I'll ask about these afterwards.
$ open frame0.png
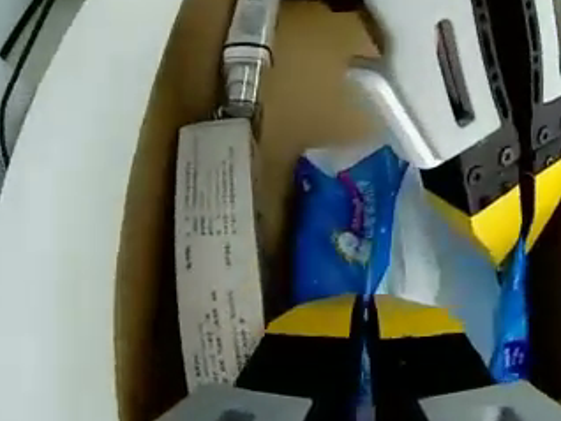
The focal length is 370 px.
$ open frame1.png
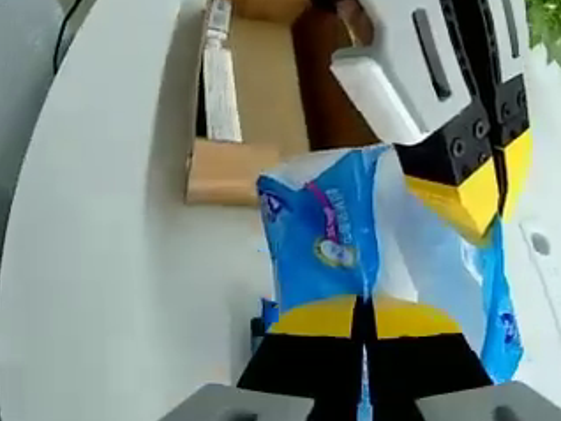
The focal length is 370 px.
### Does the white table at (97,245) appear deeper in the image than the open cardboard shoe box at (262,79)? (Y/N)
N

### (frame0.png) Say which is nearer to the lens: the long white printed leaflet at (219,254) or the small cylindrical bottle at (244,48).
long white printed leaflet

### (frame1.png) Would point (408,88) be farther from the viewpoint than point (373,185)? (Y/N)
N

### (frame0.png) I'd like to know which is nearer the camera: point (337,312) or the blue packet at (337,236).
point (337,312)

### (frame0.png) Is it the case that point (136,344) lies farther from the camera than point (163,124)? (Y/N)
N

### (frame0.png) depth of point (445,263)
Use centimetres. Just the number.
12.7

